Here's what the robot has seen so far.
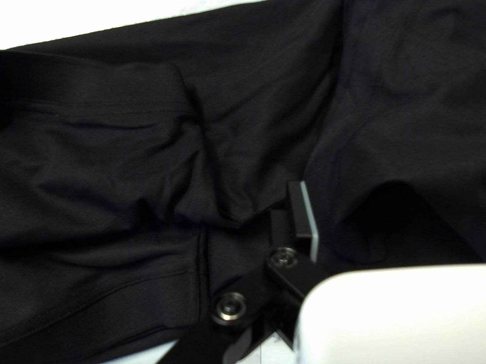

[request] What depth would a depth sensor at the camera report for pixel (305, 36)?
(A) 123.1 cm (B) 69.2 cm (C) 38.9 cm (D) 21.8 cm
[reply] D
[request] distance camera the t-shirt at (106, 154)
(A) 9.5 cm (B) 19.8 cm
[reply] B
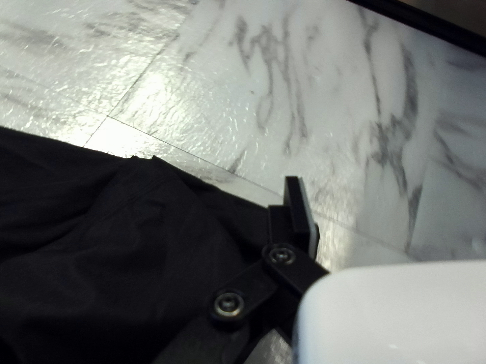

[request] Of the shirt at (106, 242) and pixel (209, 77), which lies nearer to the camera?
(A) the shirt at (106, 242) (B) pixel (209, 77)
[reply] A
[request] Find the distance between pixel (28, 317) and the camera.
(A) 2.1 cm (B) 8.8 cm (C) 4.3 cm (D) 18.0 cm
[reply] D
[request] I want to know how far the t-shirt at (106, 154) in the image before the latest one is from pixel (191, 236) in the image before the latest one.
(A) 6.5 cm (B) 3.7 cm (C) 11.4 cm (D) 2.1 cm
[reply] A
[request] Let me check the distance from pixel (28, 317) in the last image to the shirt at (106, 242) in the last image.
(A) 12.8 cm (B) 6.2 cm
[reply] B
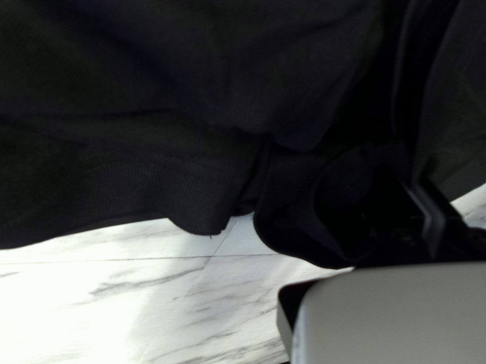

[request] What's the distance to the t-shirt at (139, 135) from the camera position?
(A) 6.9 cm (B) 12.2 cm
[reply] B
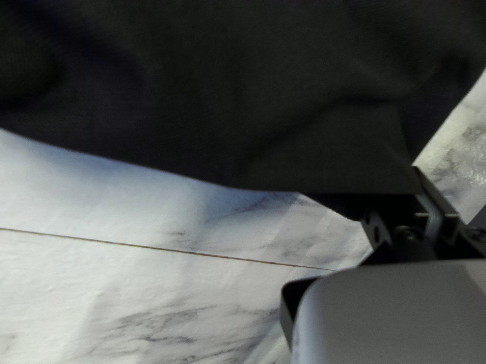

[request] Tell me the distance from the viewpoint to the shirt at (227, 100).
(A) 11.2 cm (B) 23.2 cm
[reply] A
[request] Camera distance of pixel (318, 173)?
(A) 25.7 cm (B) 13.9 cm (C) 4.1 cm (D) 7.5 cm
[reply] B
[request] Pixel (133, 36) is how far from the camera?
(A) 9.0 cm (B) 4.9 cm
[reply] A
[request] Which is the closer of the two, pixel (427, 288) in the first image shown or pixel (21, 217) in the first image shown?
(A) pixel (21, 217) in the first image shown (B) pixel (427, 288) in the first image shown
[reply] B
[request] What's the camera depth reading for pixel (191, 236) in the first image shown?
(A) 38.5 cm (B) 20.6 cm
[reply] B
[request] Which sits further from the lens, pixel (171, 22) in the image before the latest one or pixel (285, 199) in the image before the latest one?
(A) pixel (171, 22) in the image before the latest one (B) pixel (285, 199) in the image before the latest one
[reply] B
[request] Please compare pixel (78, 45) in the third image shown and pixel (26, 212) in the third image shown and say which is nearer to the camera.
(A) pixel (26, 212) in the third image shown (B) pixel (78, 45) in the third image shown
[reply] B
